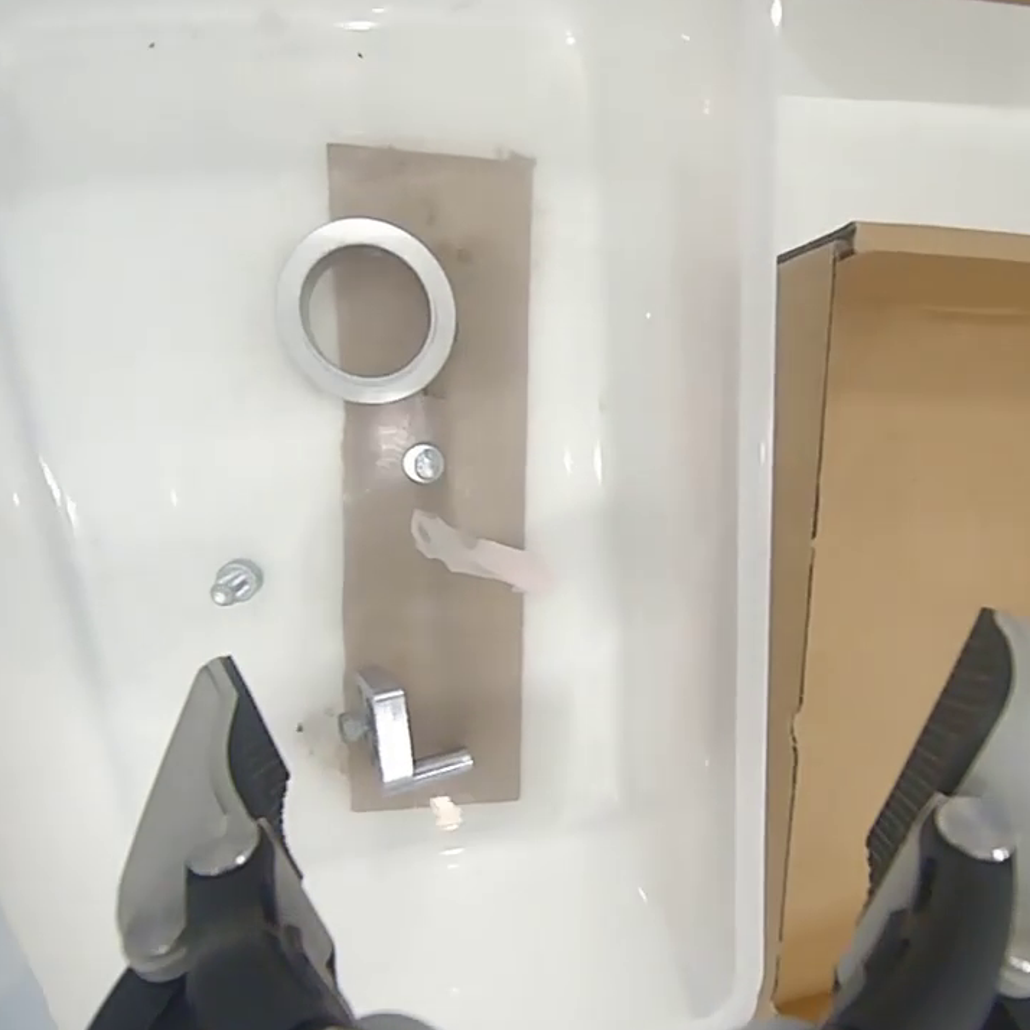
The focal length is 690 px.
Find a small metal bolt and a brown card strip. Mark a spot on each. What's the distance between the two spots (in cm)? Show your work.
Small metal bolt: pixel (426, 462), depth ≈ 22.3 cm
Brown card strip: pixel (452, 636), depth ≈ 24.5 cm
Offset in the image plane ≈ 5.8 cm
Depth offset = 24.5 - 22.3 = 2.2 cm
Distance = sqrt(offset in the image plane^2 + depth offset^2) = sqrt(5.8^2 + 2.2^2) = 6.2 cm
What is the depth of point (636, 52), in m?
0.207
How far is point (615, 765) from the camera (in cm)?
27.6
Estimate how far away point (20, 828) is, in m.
0.222
